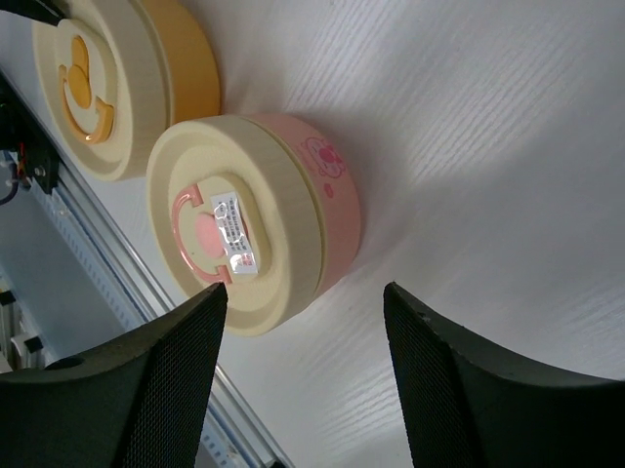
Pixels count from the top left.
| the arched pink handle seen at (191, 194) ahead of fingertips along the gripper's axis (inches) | 2.4 |
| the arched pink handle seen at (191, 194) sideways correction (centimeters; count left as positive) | 5.8 |
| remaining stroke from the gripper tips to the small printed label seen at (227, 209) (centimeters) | 4.5 |
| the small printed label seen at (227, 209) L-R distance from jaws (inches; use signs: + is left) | 1.4 |
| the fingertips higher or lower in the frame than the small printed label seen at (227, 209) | lower |
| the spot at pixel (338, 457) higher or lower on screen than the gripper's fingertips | lower |
